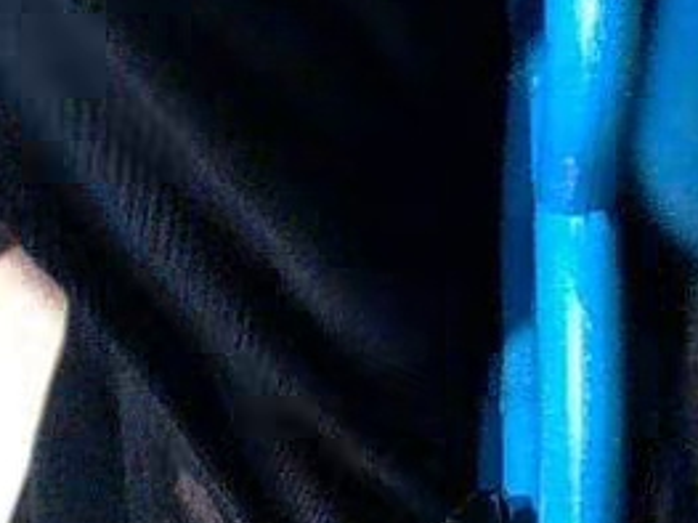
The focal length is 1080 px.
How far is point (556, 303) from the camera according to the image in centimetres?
6.4

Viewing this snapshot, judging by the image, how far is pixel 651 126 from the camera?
0.204 ft

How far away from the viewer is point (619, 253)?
64 millimetres

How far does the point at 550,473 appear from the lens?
6.6 centimetres

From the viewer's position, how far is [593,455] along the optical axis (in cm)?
6.5

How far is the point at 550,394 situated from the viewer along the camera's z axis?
6.6cm

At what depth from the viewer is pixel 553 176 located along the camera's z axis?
6.4cm

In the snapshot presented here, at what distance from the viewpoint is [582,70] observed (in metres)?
0.06

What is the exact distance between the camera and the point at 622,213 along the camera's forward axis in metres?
0.06
